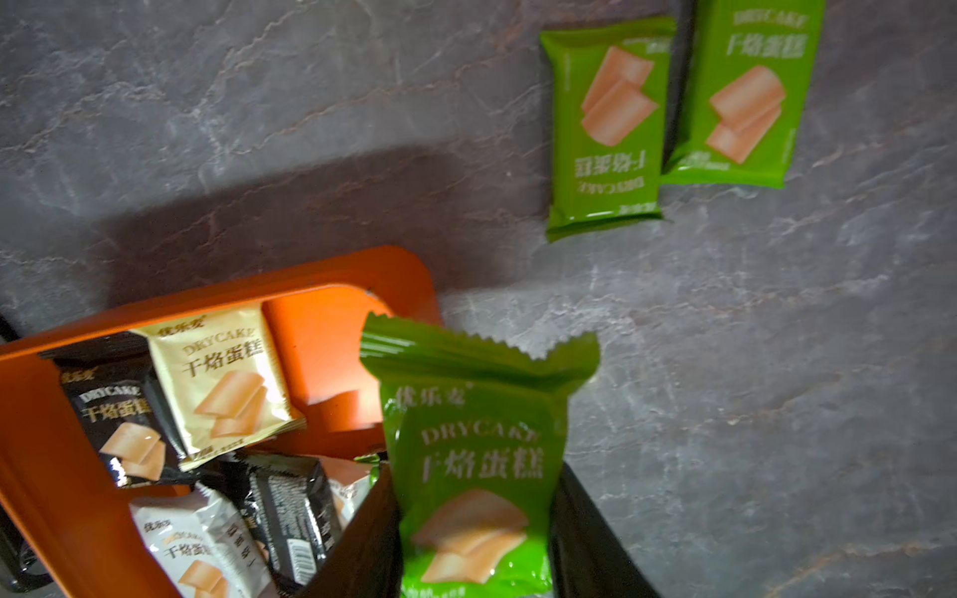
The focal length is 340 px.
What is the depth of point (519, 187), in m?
0.16
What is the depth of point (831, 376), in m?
0.18
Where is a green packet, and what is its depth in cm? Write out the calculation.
Position in the image: (609, 63)
Edge pixels: (553, 130), (664, 126)
Size in pixels = √((664 − 553)² + (130 − 126)²) = 111 px
Actual size ≈ 4.4 cm
Depth = focal length × actual size ÷ size in pixels = 340 × 4.4 ÷ 111 = 13.5 cm
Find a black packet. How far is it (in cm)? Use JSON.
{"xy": [277, 487], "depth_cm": 17.0}
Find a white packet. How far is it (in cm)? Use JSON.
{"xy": [194, 532], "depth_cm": 17.4}
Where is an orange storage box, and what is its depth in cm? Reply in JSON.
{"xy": [81, 507], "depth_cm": 16.1}
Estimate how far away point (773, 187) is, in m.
0.14
